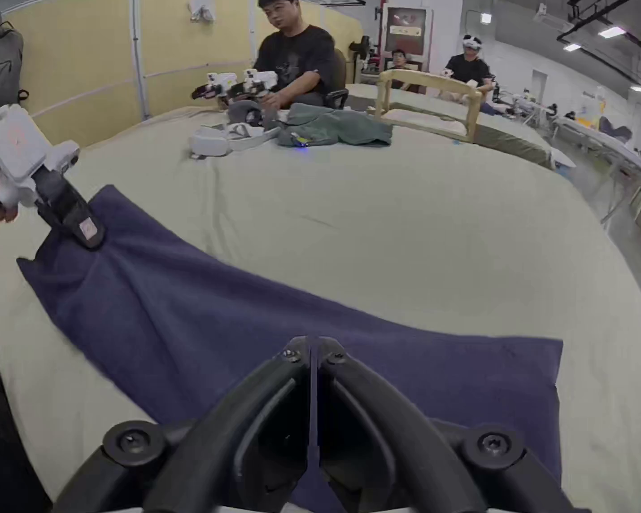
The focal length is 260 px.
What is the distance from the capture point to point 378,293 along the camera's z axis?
0.894 feet

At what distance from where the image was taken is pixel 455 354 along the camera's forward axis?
19.6cm

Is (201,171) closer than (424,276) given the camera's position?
No

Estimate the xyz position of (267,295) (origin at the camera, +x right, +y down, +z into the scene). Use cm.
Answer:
(-5.1, 3.9, 24.4)

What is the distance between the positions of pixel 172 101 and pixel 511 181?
6.181 ft

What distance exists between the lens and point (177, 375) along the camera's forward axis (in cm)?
18.3

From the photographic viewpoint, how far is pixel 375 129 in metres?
0.632

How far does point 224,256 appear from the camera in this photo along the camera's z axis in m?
0.306

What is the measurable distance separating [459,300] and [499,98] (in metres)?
4.098

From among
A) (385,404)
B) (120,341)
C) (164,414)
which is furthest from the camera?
(120,341)

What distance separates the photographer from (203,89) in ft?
2.795

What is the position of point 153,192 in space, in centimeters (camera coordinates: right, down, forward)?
(-33.8, -12.2, 43.3)

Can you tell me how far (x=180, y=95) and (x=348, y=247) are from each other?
1764 millimetres

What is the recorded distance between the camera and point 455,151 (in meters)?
0.664

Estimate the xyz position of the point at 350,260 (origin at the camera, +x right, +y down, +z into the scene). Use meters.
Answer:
(0.037, 0.005, 0.310)

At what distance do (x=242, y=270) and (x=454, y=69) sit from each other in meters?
3.168

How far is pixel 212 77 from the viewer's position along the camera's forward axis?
0.840 m

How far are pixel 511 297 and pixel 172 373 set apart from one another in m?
0.376

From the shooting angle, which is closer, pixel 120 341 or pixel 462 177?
pixel 120 341

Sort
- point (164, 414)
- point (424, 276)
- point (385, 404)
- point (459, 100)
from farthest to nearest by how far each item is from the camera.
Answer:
1. point (459, 100)
2. point (424, 276)
3. point (164, 414)
4. point (385, 404)

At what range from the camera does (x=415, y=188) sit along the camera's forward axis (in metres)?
0.462

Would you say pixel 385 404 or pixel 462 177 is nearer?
pixel 385 404

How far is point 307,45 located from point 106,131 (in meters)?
1.250
